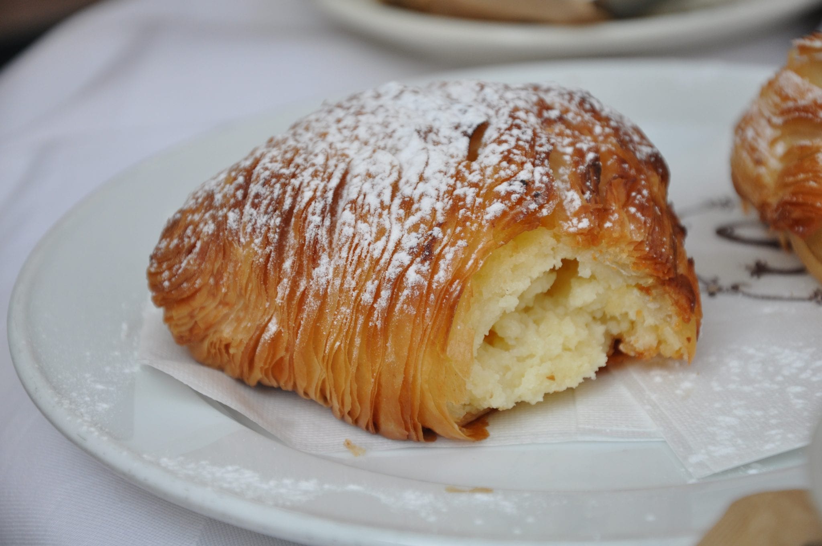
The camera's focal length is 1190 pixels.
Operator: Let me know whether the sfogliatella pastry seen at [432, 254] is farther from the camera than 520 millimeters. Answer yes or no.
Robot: no
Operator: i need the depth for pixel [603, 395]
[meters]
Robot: Its depth is about 0.235 meters.
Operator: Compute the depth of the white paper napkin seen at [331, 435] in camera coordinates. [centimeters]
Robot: About 22.8 centimeters from the camera.
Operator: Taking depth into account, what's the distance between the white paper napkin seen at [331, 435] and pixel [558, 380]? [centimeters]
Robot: It's about 4.5 centimeters.
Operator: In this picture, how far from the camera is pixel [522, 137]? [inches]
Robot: It's 9.2 inches away.
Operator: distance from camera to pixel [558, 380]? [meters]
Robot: Around 0.232 meters.
